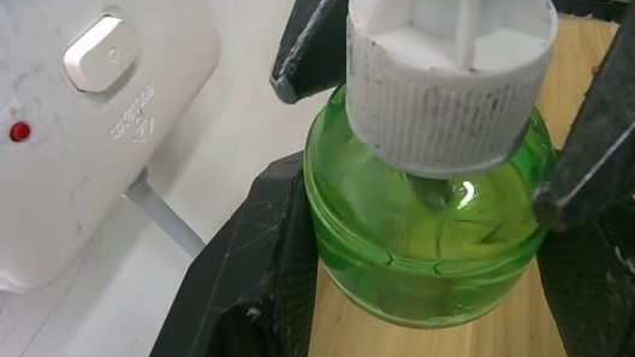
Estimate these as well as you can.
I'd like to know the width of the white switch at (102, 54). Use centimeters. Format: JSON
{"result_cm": 1.3}
